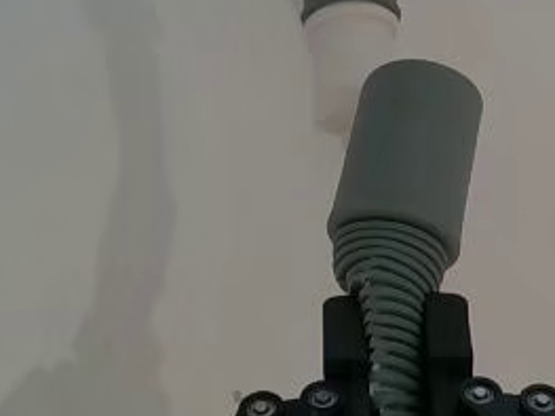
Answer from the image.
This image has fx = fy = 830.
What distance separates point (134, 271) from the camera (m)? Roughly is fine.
0.28 metres

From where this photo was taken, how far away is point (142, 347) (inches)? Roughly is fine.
11 inches

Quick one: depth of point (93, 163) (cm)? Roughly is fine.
29 centimetres

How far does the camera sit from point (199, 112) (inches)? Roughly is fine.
13 inches

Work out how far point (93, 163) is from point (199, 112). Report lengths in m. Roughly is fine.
0.07 metres

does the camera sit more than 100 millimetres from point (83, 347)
yep

